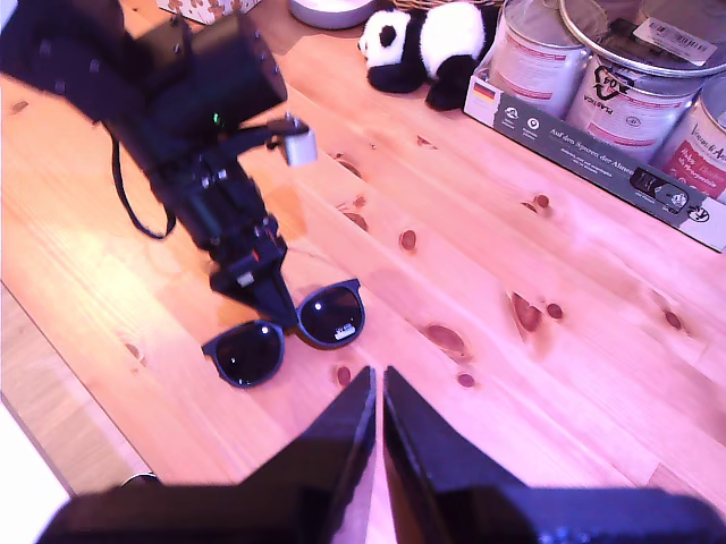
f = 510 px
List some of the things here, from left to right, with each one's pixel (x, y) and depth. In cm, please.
- panda plush toy: [444, 45], 58.2 cm
- white tin can: [535, 59], 50.0 cm
- round metal lid: [540, 22], 50.2 cm
- white tin can: [634, 112], 47.3 cm
- round metal lid: [670, 39], 48.6 cm
- white tin can: [694, 154], 46.4 cm
- grey cardboard tray: [699, 217], 49.2 cm

